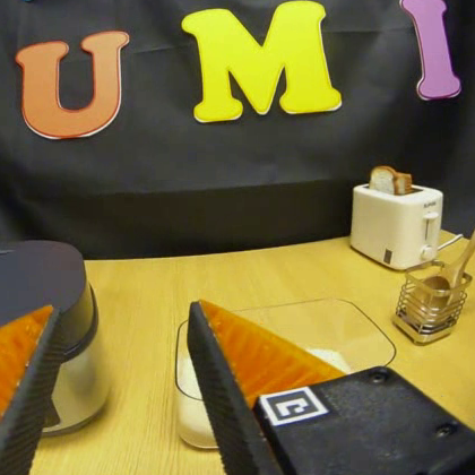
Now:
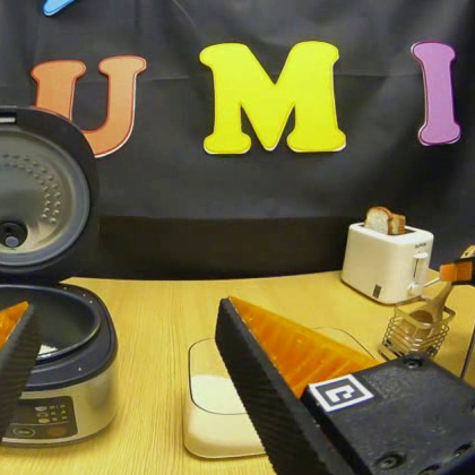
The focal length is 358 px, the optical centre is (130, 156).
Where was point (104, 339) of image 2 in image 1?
[82, 316]
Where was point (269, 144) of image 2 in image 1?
[262, 108]
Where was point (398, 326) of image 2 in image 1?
[412, 294]
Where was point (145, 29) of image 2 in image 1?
[124, 4]
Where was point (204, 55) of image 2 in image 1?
[186, 24]
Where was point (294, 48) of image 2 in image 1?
[278, 8]
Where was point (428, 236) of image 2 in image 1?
[437, 195]
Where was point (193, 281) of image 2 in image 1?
[195, 255]
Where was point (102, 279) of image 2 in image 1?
[104, 261]
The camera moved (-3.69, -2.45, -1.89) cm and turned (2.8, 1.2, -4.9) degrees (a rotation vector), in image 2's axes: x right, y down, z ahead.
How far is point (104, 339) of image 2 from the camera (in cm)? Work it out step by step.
In image 1: (82, 316)
Lens distortion: too large to triangulate
Estimated depth ≈ 28.4 cm
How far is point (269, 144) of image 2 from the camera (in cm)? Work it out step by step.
In image 1: (262, 108)
Lens distortion: too large to triangulate
Estimated depth ≈ 77.5 cm
